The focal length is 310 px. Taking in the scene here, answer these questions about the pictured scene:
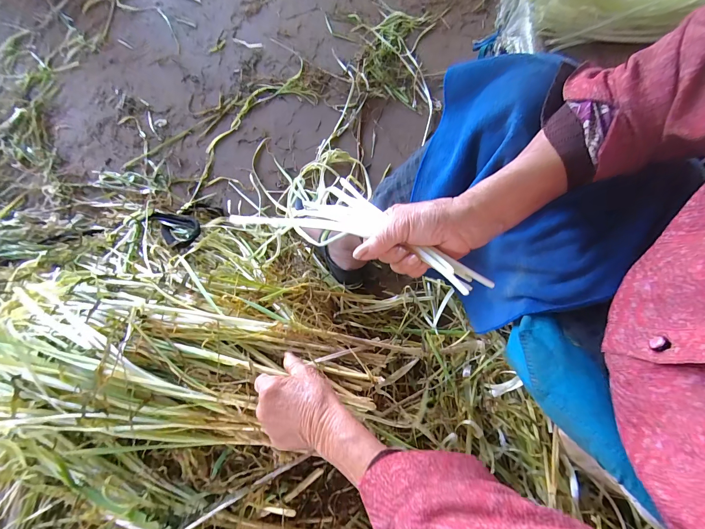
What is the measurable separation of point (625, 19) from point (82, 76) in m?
1.180

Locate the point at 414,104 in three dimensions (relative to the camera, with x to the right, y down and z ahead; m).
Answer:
(0.151, -0.391, 0.766)

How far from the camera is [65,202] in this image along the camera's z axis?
693 millimetres

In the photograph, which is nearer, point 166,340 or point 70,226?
point 166,340

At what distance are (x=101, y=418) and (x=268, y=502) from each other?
22.8 cm

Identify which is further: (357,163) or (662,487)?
(357,163)

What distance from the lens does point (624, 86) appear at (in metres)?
0.245

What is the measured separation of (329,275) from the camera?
0.577 metres

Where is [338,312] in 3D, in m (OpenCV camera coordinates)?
(-0.025, 0.087, 0.570)

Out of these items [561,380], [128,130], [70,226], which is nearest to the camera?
[561,380]

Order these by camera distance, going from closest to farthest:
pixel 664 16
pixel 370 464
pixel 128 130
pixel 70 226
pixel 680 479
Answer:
pixel 680 479 < pixel 370 464 < pixel 664 16 < pixel 70 226 < pixel 128 130

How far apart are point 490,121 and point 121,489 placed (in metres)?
0.620

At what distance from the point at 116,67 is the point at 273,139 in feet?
1.717

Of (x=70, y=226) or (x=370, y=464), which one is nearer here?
(x=370, y=464)

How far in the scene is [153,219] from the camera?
631 mm

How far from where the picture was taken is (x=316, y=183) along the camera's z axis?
699 millimetres

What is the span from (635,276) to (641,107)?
0.130 metres

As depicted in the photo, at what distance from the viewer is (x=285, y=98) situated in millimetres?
794

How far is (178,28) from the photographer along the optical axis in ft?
2.963

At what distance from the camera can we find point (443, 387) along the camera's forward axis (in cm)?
50.0

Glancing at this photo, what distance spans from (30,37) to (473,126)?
4.246 ft

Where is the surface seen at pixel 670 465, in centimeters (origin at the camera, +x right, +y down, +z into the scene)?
(20.5, 13.0, 20.3)

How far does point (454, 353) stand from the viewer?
0.541m
